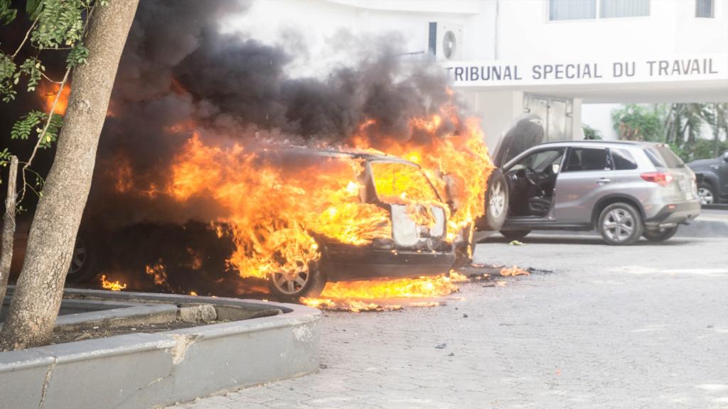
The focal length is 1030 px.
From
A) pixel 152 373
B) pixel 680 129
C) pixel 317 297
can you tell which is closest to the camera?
pixel 152 373

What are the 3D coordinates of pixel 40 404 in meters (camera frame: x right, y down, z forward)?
(-1.64, 1.01, 5.20)

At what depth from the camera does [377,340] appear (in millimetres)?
8227

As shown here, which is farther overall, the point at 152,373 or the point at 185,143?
the point at 185,143

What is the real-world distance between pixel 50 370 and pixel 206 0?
6.33m

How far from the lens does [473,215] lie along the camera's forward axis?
12352 millimetres

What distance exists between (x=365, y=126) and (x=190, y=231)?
272 centimetres

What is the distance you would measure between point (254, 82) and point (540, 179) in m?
7.68

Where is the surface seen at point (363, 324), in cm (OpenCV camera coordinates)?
(0, 105, 899)

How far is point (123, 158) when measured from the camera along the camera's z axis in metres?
10.5

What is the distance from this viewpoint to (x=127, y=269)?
1088 centimetres

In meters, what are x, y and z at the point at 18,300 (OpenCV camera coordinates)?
(-1.99, 0.55, 5.93)

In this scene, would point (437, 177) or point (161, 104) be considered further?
point (437, 177)

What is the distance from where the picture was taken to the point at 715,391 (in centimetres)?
644

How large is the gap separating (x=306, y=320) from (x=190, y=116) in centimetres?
429

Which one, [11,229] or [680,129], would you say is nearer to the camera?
[11,229]

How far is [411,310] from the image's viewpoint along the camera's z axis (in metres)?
9.94

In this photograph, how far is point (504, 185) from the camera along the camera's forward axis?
1285cm

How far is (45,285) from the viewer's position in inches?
234

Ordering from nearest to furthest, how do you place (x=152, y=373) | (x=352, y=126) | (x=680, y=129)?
(x=152, y=373)
(x=352, y=126)
(x=680, y=129)

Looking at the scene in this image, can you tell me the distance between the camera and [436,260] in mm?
10477

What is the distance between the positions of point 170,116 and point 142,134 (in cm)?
34

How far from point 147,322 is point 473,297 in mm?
4796
